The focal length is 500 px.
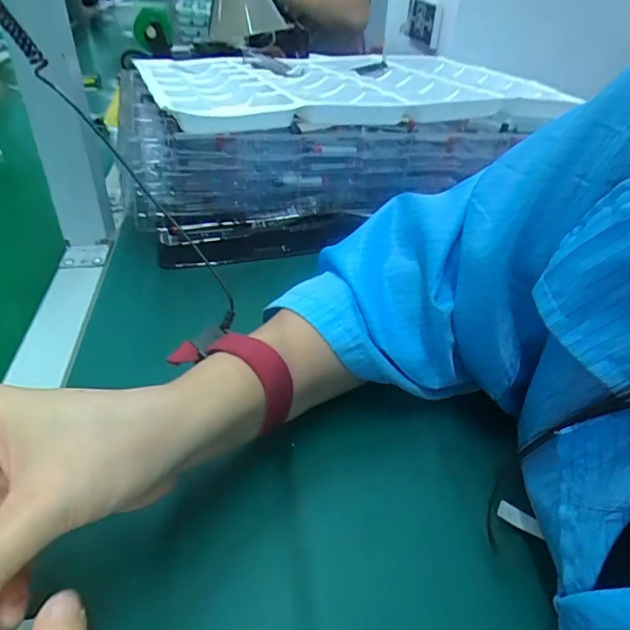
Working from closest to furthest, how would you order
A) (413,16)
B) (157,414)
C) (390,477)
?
(157,414) < (390,477) < (413,16)

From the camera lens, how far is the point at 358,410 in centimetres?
31.6

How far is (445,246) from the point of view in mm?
279

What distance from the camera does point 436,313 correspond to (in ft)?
0.920

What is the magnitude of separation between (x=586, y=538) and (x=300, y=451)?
0.152m

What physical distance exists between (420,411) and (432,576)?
0.096m

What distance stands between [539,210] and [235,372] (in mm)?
165

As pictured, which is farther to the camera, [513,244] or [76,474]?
[513,244]

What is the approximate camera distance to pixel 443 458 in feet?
0.992

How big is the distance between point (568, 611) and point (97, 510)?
0.617ft

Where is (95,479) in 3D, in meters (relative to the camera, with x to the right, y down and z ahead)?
(-0.082, 0.062, 0.185)

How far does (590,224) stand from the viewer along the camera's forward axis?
19.7 cm

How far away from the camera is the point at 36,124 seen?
0.406 m

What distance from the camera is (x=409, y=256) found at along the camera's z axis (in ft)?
1.011

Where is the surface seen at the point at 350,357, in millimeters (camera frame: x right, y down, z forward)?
(20, 24, 283)

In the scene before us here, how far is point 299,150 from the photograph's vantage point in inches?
18.59

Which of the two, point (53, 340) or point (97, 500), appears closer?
point (97, 500)

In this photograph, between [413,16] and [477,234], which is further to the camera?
[413,16]

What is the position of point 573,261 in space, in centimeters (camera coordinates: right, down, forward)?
(10.5, -2.2, 20.0)

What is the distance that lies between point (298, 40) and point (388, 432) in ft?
2.986

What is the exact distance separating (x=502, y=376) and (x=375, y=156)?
0.292 meters

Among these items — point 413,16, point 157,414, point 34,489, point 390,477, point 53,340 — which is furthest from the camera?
point 413,16

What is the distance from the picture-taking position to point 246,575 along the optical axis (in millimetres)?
257
